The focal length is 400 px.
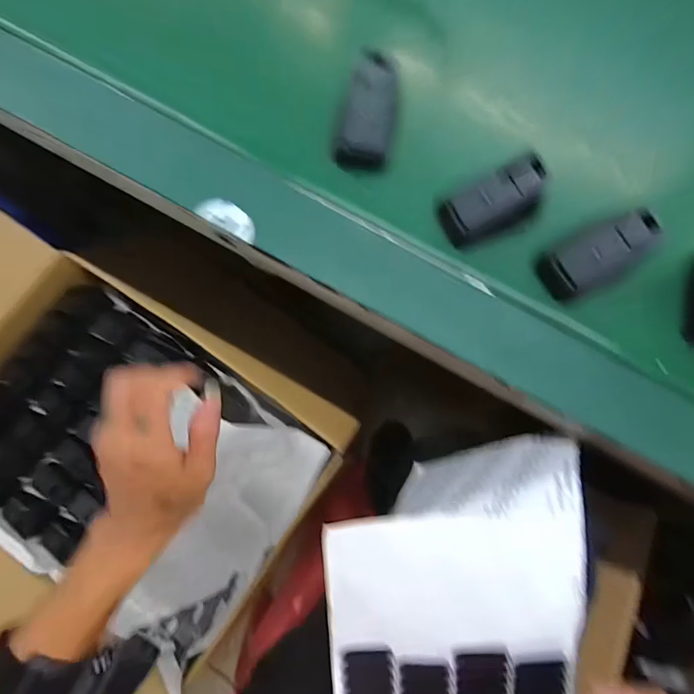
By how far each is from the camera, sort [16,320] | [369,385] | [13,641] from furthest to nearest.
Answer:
[369,385]
[16,320]
[13,641]

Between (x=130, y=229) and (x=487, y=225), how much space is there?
875 millimetres

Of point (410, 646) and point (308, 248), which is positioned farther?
point (308, 248)

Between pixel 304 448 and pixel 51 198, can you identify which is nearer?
pixel 304 448

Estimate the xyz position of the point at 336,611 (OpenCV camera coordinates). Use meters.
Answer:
(-0.007, 0.185, 0.276)

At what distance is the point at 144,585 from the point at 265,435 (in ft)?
0.85

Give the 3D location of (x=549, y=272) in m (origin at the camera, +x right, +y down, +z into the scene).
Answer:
(0.140, -0.051, 0.273)

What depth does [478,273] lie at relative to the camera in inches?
11.39

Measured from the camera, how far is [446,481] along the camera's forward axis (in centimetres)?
35.1

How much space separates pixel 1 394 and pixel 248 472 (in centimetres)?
38.3

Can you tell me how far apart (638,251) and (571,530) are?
19.1cm

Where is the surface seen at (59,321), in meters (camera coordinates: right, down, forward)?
(-0.447, -0.039, 0.614)

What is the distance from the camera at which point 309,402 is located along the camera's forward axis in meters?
0.58

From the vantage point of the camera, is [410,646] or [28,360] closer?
[410,646]

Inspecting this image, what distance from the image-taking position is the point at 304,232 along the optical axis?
2.595 feet

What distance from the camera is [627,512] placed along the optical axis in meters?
0.56

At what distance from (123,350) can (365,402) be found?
0.43 meters

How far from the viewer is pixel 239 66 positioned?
2.382 feet

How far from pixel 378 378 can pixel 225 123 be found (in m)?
0.57

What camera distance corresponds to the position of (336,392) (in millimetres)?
783

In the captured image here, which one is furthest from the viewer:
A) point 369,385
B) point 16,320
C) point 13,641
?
point 369,385

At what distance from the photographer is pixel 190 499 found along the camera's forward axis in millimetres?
293

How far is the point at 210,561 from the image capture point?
576 millimetres
